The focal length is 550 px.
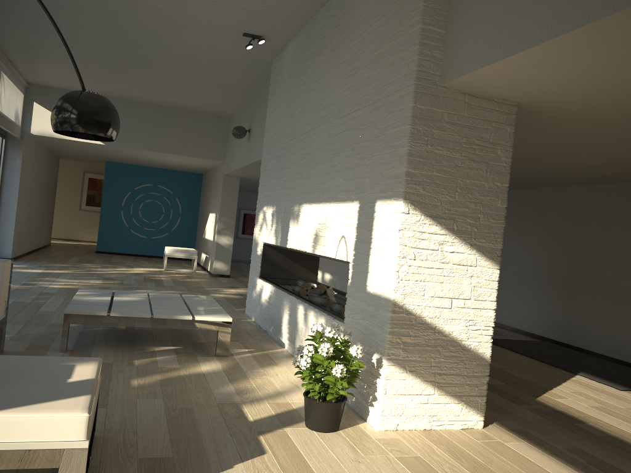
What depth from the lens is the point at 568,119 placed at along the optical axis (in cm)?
352

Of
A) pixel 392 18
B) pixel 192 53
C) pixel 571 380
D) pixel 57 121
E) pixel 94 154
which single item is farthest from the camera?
pixel 94 154

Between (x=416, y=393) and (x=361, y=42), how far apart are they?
7.84 feet

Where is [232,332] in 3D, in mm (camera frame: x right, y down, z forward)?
(-807, 1001, 5284)

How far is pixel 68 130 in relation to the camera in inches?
98.0

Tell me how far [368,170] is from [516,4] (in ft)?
4.38

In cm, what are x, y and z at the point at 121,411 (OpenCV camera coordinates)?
(-103, 97, 290)

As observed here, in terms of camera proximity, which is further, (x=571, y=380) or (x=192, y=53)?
(x=192, y=53)

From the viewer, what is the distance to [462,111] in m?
3.13

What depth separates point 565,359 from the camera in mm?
5699

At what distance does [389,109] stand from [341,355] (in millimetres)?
1475

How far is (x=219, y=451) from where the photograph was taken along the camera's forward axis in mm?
2525

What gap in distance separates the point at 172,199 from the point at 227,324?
9669 millimetres

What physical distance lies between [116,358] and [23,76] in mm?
6834

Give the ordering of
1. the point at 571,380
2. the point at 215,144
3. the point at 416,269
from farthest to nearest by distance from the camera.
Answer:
the point at 215,144 → the point at 571,380 → the point at 416,269

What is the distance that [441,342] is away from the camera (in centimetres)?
314

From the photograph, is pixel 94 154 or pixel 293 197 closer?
pixel 293 197

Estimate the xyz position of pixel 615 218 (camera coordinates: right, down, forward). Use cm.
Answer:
(331, -12, 603)

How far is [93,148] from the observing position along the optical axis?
34.3 feet

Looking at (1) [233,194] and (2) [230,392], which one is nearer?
(2) [230,392]

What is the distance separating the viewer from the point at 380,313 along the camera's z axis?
3131 mm

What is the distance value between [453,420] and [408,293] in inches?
32.4

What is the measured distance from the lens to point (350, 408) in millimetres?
3360
